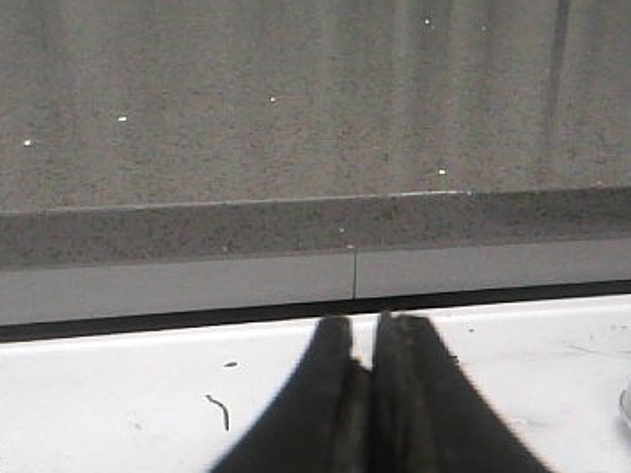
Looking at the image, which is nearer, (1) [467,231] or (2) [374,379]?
(2) [374,379]

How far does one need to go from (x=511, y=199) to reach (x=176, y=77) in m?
0.347

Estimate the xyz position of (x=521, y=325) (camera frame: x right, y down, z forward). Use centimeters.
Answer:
(14.6, 6.3, 61.1)

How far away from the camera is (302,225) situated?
1.909 feet

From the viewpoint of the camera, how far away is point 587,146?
65.2 cm

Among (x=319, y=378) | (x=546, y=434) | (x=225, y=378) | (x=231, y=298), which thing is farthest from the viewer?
(x=231, y=298)

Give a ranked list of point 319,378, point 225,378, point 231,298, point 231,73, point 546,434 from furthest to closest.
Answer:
point 231,73 → point 231,298 → point 225,378 → point 546,434 → point 319,378

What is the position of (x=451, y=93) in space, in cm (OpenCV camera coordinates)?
(11.9, -12.6, 75.4)

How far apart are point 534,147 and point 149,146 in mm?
288

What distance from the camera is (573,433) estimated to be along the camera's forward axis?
1.685ft

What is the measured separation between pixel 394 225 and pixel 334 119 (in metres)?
0.144

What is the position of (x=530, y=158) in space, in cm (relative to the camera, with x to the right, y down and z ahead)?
(15.9, -5.7, 62.9)

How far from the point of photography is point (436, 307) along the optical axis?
63.3 cm

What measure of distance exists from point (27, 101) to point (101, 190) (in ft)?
0.613

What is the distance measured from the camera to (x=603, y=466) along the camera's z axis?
0.490 metres

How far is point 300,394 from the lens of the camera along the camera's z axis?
0.098m

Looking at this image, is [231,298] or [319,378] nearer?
[319,378]

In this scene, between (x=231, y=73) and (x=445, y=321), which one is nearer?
(x=445, y=321)

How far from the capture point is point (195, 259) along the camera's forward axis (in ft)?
1.931

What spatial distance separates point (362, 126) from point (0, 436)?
33.5 centimetres

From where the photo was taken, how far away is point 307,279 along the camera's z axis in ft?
2.003

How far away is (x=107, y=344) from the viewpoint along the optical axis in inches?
23.40

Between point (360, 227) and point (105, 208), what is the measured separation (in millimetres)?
165
